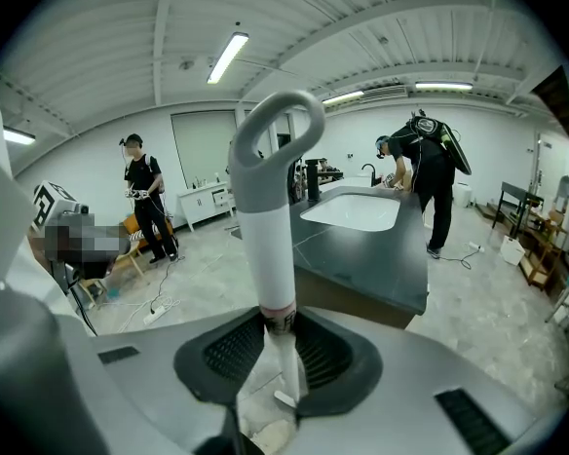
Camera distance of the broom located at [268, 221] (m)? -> 0.07 meters.
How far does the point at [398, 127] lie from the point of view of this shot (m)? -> 3.03 meters.
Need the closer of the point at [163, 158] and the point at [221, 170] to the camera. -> The point at [163, 158].
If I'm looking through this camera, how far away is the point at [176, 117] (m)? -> 2.28 meters.
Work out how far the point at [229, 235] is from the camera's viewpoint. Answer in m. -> 2.29 meters.
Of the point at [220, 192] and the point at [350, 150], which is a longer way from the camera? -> The point at [350, 150].
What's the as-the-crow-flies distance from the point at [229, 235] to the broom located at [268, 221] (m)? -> 2.39 meters.
